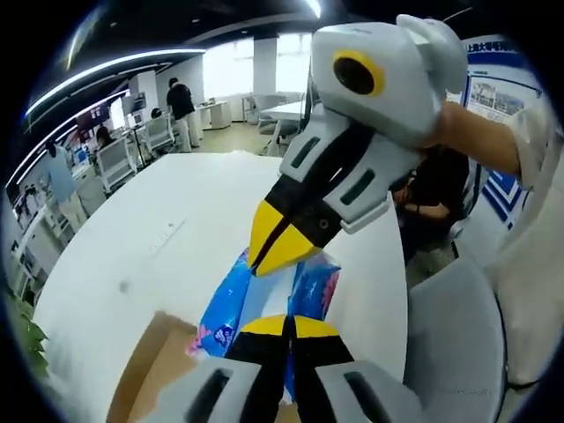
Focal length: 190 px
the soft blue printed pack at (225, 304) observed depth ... 119 millimeters
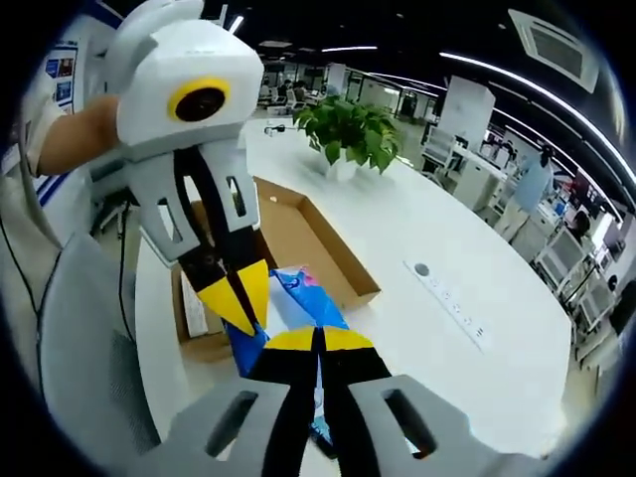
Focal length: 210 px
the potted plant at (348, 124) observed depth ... 561 millimeters
